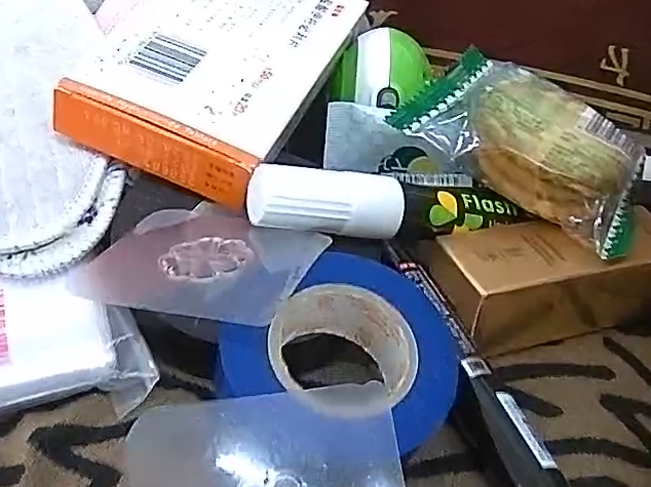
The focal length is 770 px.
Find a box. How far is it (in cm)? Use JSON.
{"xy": [527, 284], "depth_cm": 20.5}
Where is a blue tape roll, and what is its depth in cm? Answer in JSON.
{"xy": [242, 349], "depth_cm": 17.7}
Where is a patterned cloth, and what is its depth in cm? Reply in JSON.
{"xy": [42, 478], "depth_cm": 17.7}
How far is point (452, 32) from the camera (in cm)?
37.5
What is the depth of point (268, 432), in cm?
14.2
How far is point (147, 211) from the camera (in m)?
0.220
